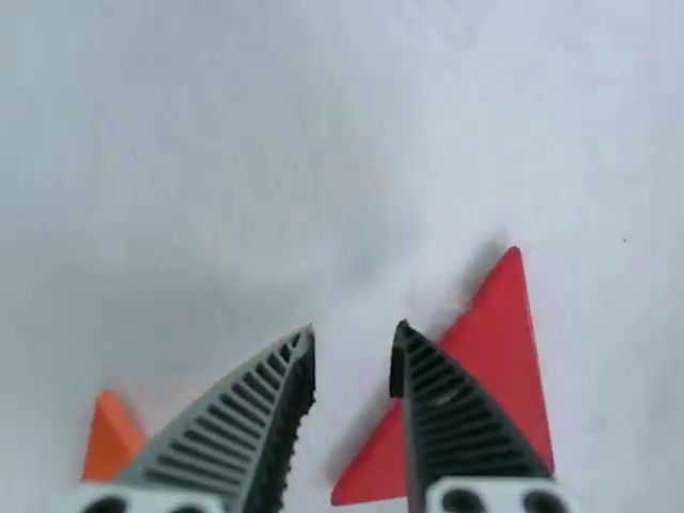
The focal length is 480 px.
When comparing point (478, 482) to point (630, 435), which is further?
point (630, 435)

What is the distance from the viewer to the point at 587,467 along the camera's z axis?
0.166m

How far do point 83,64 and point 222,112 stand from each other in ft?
0.152

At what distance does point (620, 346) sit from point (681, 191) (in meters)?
0.056

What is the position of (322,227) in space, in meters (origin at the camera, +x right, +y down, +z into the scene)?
(-0.007, -0.010, 0.163)

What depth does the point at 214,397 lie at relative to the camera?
9.8 cm

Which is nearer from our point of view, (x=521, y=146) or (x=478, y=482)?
(x=478, y=482)

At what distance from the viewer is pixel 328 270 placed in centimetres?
16.4

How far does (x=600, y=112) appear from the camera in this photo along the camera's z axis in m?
0.162

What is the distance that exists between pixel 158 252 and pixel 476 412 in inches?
4.56

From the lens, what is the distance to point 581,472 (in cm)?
16.7

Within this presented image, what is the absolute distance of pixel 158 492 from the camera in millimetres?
77

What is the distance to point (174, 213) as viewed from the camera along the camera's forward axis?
0.162m

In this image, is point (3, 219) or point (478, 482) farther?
point (3, 219)

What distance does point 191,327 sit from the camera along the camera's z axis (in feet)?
0.542

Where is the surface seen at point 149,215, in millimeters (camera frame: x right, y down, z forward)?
(-64, -14, 162)

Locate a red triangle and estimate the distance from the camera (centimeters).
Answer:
(487, 354), 16.4 centimeters

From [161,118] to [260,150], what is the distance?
0.033 metres
